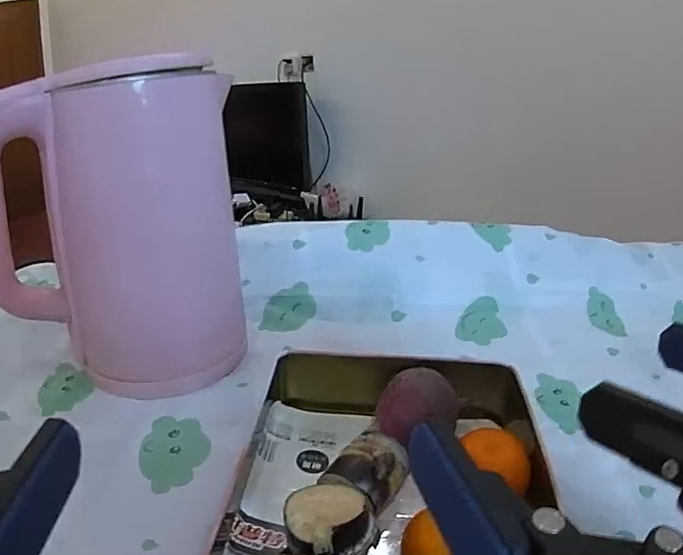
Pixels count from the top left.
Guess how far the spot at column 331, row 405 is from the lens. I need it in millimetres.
293 mm
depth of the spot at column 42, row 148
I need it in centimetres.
25.1 cm
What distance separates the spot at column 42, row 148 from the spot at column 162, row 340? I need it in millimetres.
153 mm
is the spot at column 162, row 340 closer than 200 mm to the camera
No
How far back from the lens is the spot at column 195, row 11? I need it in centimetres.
206.2 cm
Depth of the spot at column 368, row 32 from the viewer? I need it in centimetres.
158.4 cm
